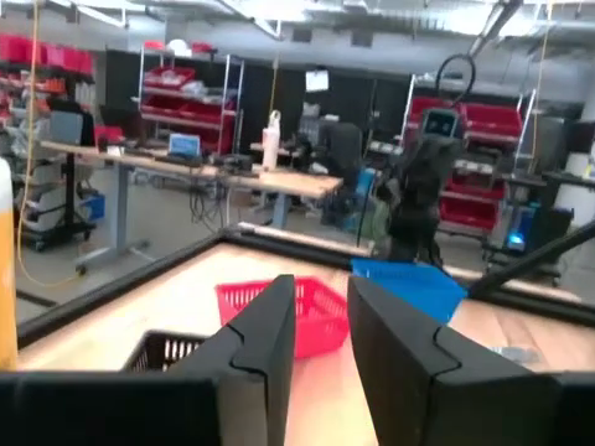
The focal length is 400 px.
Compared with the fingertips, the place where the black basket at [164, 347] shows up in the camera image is lower.
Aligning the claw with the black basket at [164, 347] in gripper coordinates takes 5 in to the left and 7 in down.
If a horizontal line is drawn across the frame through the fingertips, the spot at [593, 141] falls above it.
